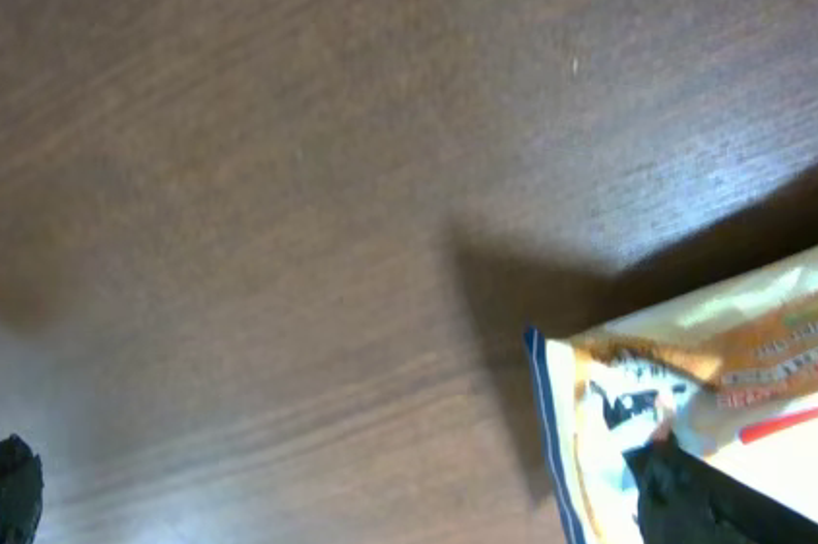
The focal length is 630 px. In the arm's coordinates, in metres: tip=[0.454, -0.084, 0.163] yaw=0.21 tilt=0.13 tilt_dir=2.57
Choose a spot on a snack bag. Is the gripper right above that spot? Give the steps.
Snack bag: at (793, 364)
Where the gripper would land: (378, 194)
Offset right in the image ≈ 0.147 m
Offset up in the image ≈ -0.045 m
Image right, in the arm's axes = (cos(yaw), sin(yaw)) = (cos(0.21), sin(0.21)) = (0.978, 0.208)
Image up, in the arm's axes = (-sin(yaw), cos(yaw)) = (-0.208, 0.978)
Move = offset right × image right + offset up × image up = 0.147 × (0.978, 0.208) + (-0.045) × (-0.208, 0.978) = (0.153, -0.013) m
New position = tip + move = (0.454, -0.084) + (0.153, -0.013) = (0.607, -0.097) m
Length of the move = √(0.153² + (-0.013)²) = 0.154 m
Lined up (within 0.02 m)? 0.154 ≥ 0.02, so no
